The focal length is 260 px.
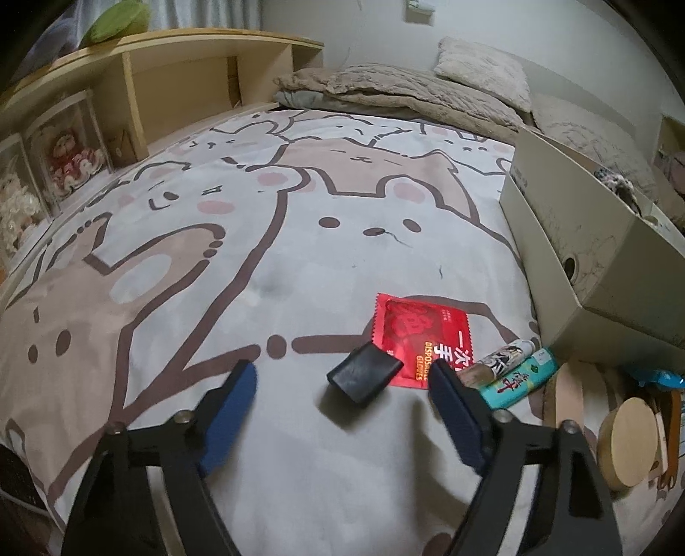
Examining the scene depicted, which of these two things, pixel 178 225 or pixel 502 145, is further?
pixel 502 145

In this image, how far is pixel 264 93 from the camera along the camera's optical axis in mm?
773

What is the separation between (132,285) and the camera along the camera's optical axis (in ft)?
0.540

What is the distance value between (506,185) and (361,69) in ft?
2.239

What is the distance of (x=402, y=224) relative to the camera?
0.243 metres

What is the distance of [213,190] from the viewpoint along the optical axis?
27.8 cm

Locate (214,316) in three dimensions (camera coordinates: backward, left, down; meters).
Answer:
(-0.152, 0.079, 0.015)

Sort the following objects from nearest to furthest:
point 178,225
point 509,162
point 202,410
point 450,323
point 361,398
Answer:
1. point 202,410
2. point 361,398
3. point 450,323
4. point 178,225
5. point 509,162

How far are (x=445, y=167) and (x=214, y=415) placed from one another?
45.1 cm

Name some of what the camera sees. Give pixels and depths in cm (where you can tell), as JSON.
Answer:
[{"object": "bed", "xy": [214, 265], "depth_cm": 18.5}, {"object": "small black case", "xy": [364, 375], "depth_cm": 11.3}, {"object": "box", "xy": [600, 257]}, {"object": "red glove packet", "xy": [415, 338], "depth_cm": 14.8}]

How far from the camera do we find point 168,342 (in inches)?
5.27

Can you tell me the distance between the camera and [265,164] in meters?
0.343

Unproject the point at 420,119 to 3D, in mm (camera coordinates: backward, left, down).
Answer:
(-643, -244, -529)

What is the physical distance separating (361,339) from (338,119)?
25.09 inches

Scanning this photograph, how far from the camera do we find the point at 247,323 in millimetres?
151

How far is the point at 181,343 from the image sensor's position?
0.135 meters

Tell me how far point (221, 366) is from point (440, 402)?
11.0 centimetres
